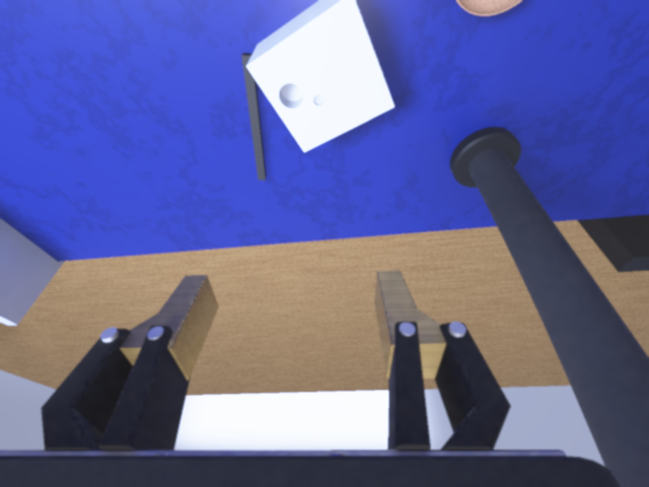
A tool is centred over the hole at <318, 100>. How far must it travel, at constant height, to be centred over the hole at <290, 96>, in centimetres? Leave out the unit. 2.9
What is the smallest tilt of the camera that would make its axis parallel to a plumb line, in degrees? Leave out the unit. 49
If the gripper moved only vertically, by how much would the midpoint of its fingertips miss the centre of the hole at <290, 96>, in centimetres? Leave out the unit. 3.3
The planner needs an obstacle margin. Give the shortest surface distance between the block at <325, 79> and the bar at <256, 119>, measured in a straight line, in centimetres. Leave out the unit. 1.0
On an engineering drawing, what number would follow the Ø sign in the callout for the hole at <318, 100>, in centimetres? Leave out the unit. 1.2
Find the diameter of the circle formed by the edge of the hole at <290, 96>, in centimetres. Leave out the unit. 2.5
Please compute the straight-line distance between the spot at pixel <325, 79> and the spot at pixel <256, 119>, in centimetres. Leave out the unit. 12.8
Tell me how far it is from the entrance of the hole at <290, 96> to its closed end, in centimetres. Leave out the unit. 1.9
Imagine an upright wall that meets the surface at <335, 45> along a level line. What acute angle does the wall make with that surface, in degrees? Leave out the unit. 90
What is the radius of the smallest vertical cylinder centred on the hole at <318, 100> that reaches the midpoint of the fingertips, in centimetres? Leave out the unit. 2.7
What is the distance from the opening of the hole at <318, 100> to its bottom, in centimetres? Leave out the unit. 0.6
